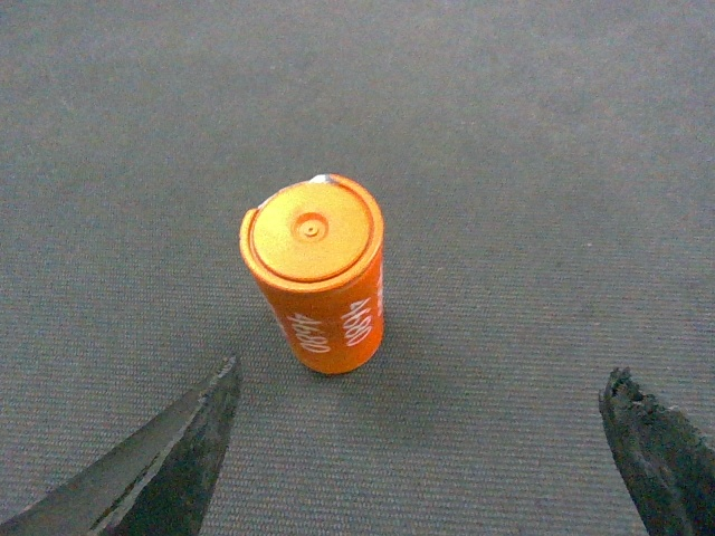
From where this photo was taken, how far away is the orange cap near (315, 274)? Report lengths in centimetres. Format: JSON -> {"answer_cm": 13.5}
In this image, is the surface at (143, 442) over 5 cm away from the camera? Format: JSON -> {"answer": true}
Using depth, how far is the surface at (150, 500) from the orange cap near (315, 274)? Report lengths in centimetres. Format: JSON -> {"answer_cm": 7.9}
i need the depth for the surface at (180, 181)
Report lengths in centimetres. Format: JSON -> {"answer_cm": 26.7}
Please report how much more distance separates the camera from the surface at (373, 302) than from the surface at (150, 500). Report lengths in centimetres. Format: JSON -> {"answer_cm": 9.7}
